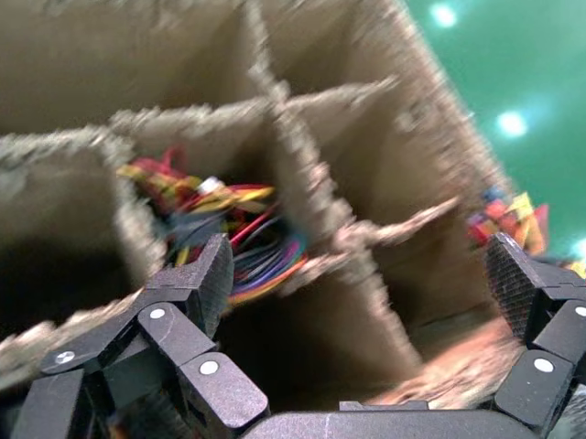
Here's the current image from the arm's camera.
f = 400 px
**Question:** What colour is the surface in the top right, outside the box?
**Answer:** It's a shiny green.

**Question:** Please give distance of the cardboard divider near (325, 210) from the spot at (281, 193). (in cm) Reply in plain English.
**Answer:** Close to 4 centimetres.

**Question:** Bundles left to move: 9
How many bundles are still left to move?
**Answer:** There are 9 bundles left to move.

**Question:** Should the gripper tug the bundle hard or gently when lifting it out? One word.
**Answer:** Gently

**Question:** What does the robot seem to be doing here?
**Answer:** It looks like it's picking or sorting bundles of wires in a divided box.

